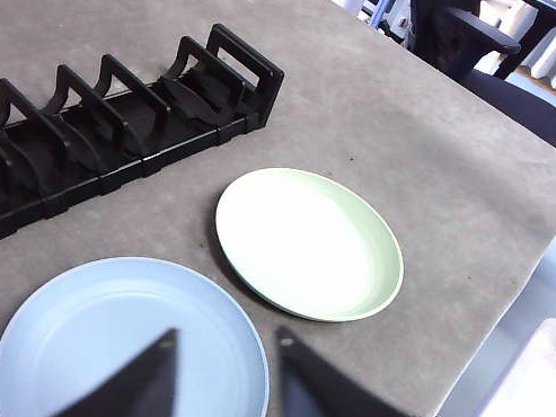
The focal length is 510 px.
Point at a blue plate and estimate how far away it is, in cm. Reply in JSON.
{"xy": [95, 336], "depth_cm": 40.9}
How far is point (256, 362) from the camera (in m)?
0.412
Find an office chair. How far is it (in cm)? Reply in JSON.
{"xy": [467, 32], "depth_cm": 133.3}
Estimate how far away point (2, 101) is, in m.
0.484
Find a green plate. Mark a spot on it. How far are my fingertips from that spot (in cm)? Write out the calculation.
Where the fingertips would meet: at (227, 344), depth ≈ 13.3 cm
Green plate: at (309, 244), depth ≈ 54.3 cm
Forward = object depth - fingertip depth = 54.3 - 13.3 = 41.0 cm
Right of the fingertips ≈ 8.7 cm
Down from the fingertips ≈ -2.3 cm
Distance = √(forward² + right² + down²) = √(41.0² + 8.7² + (-2.3)²) = 42.0 cm
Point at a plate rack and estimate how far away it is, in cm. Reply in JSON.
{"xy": [78, 127], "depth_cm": 52.8}
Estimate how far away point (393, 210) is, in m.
0.622
